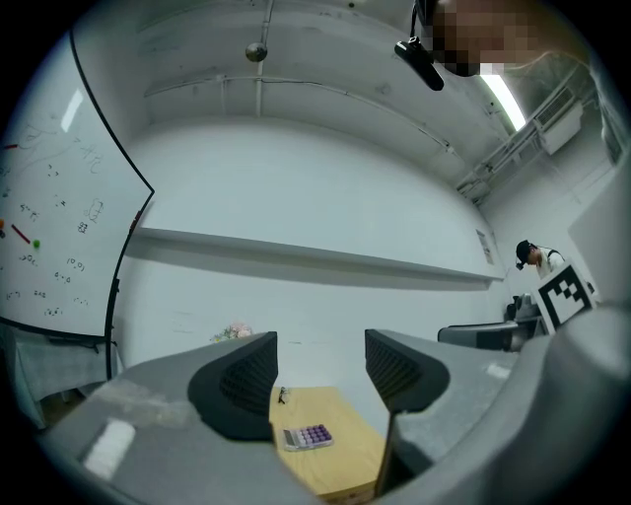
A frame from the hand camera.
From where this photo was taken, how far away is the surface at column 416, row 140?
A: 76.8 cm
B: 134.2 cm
B
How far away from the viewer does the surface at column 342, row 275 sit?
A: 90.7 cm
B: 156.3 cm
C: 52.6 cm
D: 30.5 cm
A
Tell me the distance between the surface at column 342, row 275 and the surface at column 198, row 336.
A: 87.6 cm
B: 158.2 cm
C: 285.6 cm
A
